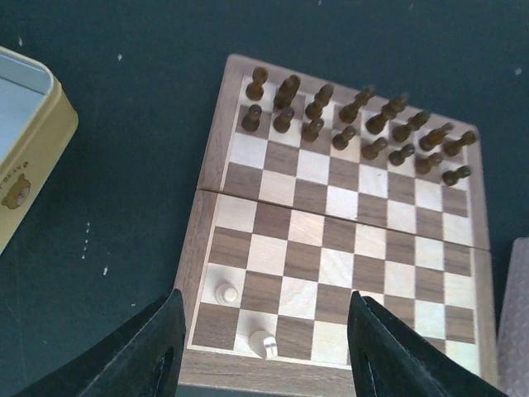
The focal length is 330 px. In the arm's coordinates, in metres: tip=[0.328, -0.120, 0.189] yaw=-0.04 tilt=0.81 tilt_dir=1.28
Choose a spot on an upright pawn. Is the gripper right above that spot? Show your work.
Upright pawn: at (225, 293)
Going straight down, the gripper lands at: (215, 311)
Error right in the picture ≈ 0.006 m
Error up in the picture ≈ 0.012 m
Picture right, in the arm's axes = (cos(yaw), sin(yaw)) = (cos(-0.04), sin(-0.04)) = (0.999, -0.040)
Picture up, in the arm's axes = (-sin(yaw), cos(yaw)) = (0.040, 0.999)
Move = error right * picture right + error up * picture up = 0.006 * (0.999, -0.040) + 0.012 * (0.040, 0.999) = (0.006, 0.012) m
Goal = tip + move = (0.328, -0.120) + (0.006, 0.012) = (0.334, -0.108) m
Length of the move = sqrt(0.006^2 + 0.012^2) = 0.013 m
Lined up (within 0.02 m)? 0.013 < 0.02, so yes
